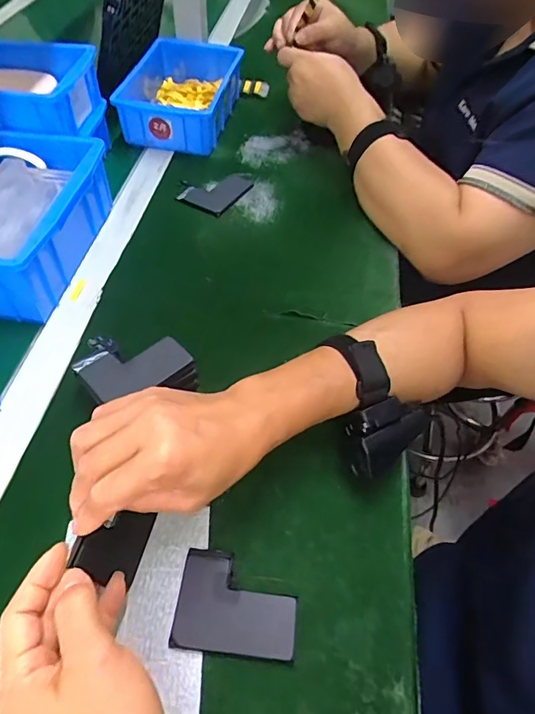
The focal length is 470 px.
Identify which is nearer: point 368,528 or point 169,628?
point 169,628

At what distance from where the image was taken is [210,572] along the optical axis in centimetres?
31.8

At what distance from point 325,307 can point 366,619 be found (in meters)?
0.281

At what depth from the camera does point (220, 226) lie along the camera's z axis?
55.7 centimetres

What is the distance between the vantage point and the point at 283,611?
0.305 meters

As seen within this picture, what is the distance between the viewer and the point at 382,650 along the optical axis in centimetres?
29.6

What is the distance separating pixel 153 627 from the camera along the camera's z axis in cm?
30.3

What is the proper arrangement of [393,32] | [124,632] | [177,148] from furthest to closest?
[393,32], [177,148], [124,632]

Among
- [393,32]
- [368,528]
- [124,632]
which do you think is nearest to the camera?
[124,632]

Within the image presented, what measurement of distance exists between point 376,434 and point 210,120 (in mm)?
464

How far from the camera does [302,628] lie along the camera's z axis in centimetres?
30.2

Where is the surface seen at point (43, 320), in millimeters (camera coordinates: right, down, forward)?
(-211, -34, 446)

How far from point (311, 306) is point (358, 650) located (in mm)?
298

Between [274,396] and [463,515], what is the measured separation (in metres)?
1.061

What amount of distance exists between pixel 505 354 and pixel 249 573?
25.5cm

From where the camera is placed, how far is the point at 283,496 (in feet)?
1.167

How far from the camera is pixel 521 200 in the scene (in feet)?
1.543

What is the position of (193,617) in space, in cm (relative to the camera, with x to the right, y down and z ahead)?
(-4.7, 16.6, 30.0)

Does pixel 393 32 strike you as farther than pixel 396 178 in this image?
Yes

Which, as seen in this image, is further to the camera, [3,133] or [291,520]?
[3,133]

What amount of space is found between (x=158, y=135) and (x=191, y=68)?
193mm

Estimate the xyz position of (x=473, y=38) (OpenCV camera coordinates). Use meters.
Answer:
(0.311, -0.481, 0.714)

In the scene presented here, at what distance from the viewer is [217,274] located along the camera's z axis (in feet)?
1.644
